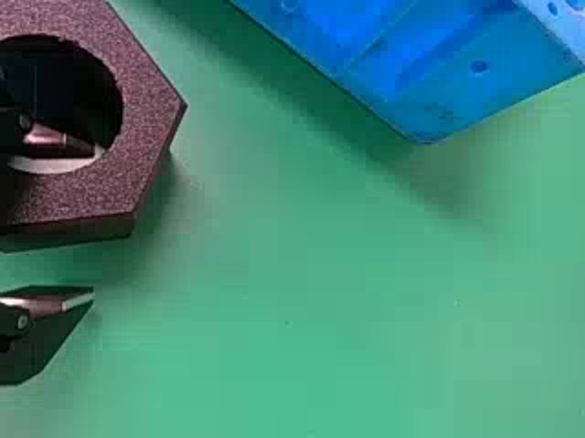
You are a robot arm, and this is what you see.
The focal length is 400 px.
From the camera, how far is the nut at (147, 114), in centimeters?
13.4 cm

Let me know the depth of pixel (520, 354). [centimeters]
26.9 cm

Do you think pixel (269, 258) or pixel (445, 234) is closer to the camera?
Pixel (269, 258)

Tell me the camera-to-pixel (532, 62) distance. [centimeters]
17.9 cm

